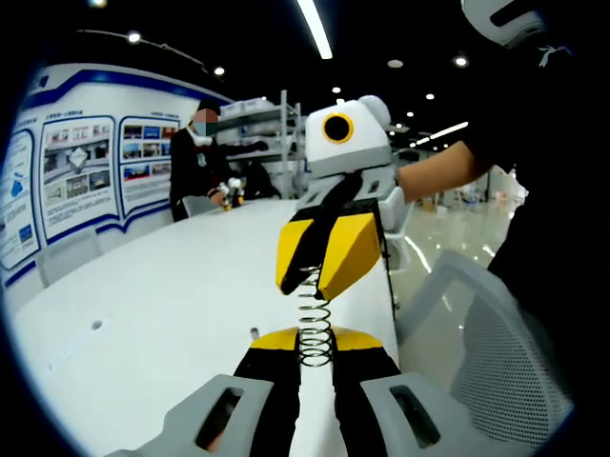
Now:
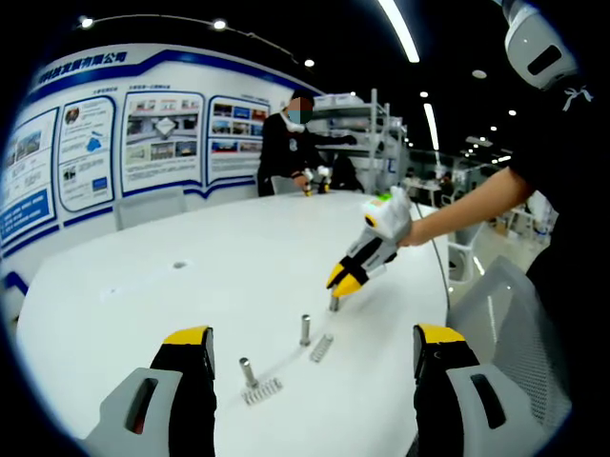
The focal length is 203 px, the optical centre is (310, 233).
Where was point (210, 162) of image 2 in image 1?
[123, 191]
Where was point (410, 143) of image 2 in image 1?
hidden
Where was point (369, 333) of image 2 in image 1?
[307, 377]
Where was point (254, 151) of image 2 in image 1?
[166, 173]
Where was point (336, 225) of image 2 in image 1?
[252, 241]
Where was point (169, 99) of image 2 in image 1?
[81, 126]
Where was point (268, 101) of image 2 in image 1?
[178, 116]
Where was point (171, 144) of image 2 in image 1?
[84, 177]
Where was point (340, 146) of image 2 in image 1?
[252, 153]
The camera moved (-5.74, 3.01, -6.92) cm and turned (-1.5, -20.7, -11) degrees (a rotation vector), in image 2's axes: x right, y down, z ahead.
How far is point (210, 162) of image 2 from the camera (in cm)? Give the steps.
Same point in image 1: (123, 191)
Lens distortion: too large to triangulate
Estimated depth ≈ 206.4 cm
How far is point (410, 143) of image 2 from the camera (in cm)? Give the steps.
Same point in image 1: hidden, so can't triangulate
Estimated depth ≈ 473.8 cm
